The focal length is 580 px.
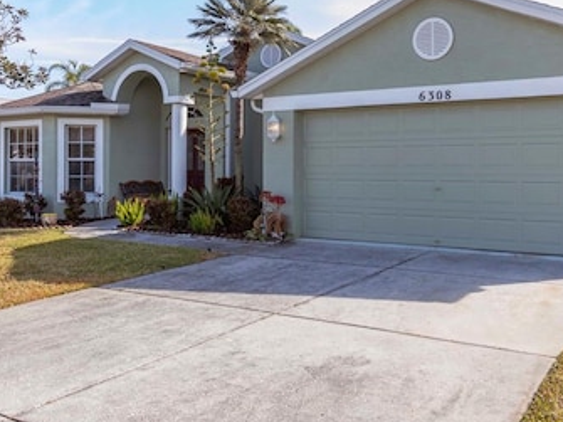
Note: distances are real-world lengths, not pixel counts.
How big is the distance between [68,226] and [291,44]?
759 cm

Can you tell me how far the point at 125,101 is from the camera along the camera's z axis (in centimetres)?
1610

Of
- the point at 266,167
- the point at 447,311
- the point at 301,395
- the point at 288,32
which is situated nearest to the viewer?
the point at 301,395

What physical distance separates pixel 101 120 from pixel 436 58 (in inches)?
383

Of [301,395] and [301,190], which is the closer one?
[301,395]

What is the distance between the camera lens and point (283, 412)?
4060 millimetres

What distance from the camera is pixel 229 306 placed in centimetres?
689

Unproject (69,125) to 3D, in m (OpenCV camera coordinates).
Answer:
(-5.70, -2.35, 15.94)

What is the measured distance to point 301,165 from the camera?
38.4ft

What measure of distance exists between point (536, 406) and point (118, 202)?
1284cm

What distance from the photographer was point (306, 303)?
22.7 feet

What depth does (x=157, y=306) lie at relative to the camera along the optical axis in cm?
699

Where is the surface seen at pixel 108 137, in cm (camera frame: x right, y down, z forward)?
(-468, -204, 1596)

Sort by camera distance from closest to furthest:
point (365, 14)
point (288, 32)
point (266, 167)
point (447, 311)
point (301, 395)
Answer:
point (301, 395) < point (447, 311) < point (365, 14) < point (266, 167) < point (288, 32)

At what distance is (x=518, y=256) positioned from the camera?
30.4 ft

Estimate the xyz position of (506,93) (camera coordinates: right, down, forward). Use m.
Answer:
(3.65, -1.91, 9.12)

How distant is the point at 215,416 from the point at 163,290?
3.95m

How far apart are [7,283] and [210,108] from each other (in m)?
7.25

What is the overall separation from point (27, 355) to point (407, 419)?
134 inches

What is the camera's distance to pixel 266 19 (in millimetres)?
14196

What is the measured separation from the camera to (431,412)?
3.97m

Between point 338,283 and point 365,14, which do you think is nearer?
point 338,283
